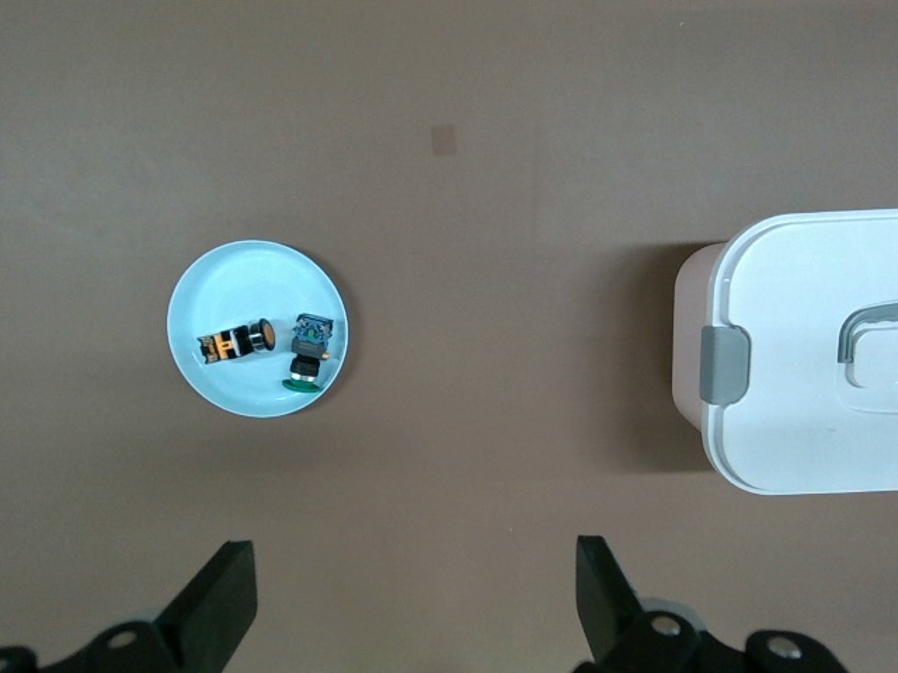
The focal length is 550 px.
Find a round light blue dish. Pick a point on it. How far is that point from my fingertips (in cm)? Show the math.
Where the fingertips would meet: at (419, 548), depth ≈ 16.4 cm
Round light blue dish: at (244, 281), depth ≈ 56.6 cm
Forward = object depth - fingertip depth = 56.6 - 16.4 = 40.2 cm
Right of the fingertips ≈ -20.7 cm
Down from the fingertips ≈ -12.6 cm
Straight-line distance = √(forward² + right² + down²) = √(40.2² + (-20.7)² + (-12.6)²) = 46.9 cm
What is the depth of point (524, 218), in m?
0.564
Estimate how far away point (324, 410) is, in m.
0.592
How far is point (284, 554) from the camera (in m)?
0.617
